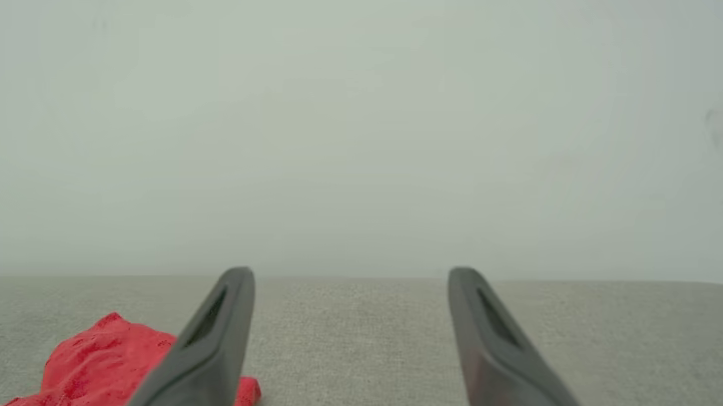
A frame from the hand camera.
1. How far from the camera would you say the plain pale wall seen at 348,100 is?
~23.4 inches
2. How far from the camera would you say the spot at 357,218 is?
~25.5 inches
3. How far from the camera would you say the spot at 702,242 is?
~24.0 inches
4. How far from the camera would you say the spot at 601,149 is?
~23.0 inches
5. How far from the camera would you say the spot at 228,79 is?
~23.7 inches
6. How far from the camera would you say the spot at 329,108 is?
~23.6 inches
